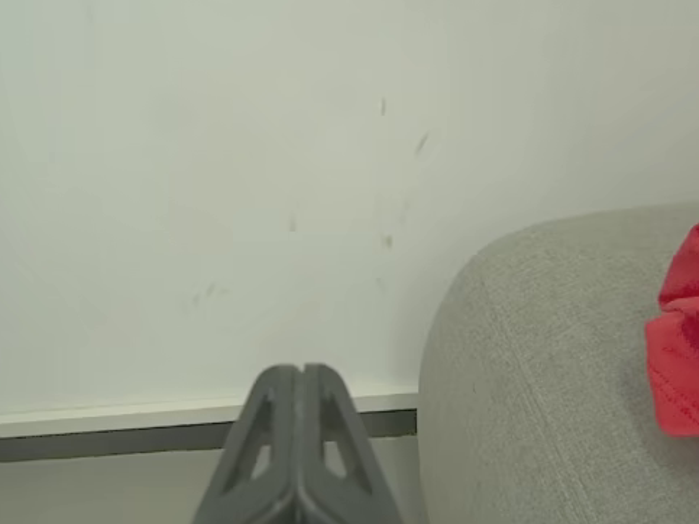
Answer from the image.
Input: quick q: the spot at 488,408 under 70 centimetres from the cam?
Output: Yes.
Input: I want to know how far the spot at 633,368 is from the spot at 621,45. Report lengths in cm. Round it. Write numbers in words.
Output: Thirty-four centimetres.
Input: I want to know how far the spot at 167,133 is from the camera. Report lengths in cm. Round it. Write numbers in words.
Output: Sixty-three centimetres.
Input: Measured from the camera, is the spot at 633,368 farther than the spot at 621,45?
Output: No.
